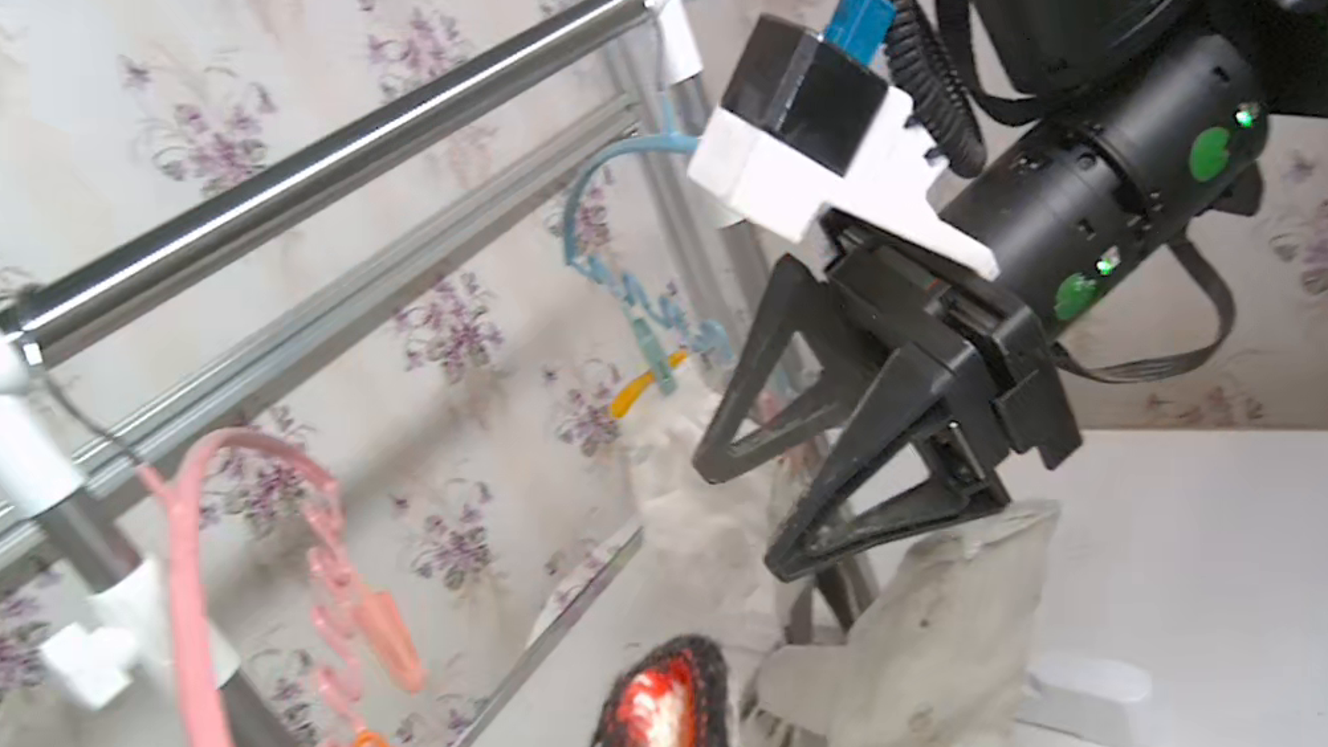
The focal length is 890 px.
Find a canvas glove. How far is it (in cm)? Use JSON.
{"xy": [907, 696], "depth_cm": 49.1}
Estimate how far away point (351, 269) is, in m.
0.810
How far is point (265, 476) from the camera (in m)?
0.767
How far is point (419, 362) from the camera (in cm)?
87.1
